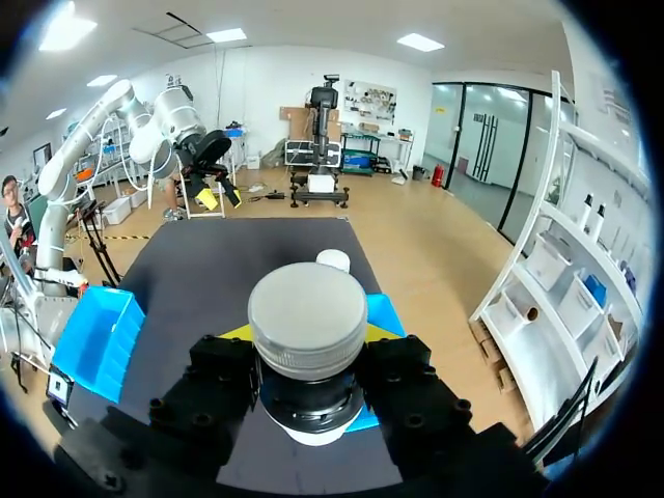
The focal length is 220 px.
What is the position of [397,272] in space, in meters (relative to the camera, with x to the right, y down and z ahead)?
(0.641, 0.247, 1.703)

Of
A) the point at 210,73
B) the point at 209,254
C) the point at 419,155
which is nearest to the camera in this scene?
the point at 209,254

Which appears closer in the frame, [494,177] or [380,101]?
[494,177]

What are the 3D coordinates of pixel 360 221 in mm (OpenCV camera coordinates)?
(449, -225, 2358)

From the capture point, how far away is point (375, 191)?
313.7cm

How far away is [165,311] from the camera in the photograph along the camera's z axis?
37.2 cm

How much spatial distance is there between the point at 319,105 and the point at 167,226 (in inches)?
82.98

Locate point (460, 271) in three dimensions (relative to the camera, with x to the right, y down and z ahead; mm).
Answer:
(1312, 272, 1731)

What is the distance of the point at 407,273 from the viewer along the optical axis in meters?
1.701

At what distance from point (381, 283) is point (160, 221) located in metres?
2.478

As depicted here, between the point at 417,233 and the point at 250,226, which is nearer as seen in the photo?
the point at 250,226

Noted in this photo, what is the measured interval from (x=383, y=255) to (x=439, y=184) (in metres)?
2.854

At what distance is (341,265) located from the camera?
24.8 centimetres

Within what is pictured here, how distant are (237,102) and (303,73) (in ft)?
4.455

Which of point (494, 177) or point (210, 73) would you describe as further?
point (210, 73)

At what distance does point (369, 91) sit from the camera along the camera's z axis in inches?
137.07

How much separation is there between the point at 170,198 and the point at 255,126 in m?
2.527

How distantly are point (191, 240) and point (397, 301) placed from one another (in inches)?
53.04

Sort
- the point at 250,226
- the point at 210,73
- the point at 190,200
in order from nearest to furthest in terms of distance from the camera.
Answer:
the point at 250,226, the point at 190,200, the point at 210,73

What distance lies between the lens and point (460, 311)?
1.335 m

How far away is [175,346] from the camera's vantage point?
31.4 cm

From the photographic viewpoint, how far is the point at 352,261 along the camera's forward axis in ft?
1.886

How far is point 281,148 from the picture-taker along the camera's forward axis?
3797 mm
